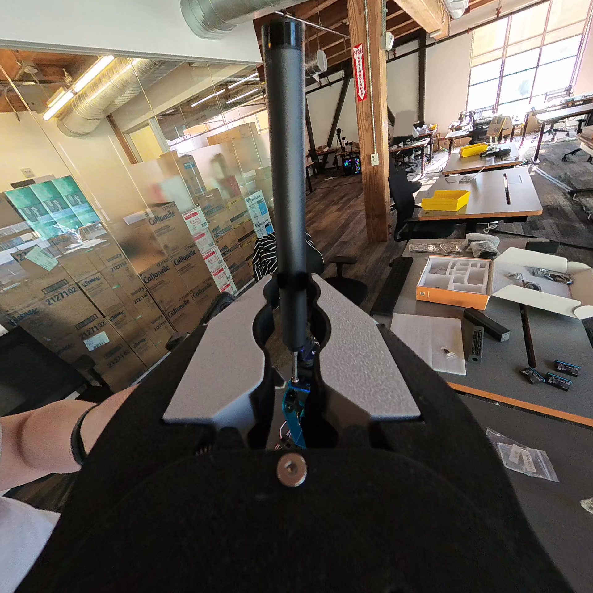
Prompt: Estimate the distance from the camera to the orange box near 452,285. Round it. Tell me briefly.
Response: 4 feet or so.

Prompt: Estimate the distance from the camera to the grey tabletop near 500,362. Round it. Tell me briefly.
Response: 3 feet or so.

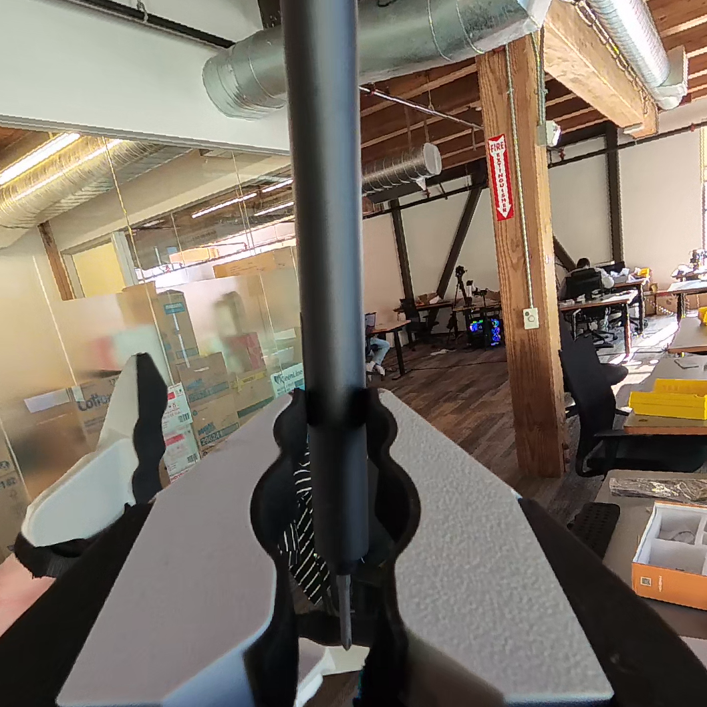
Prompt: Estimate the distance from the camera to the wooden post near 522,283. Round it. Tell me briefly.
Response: 11 feet or so.

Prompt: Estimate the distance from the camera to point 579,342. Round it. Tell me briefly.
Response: 9 feet or so.

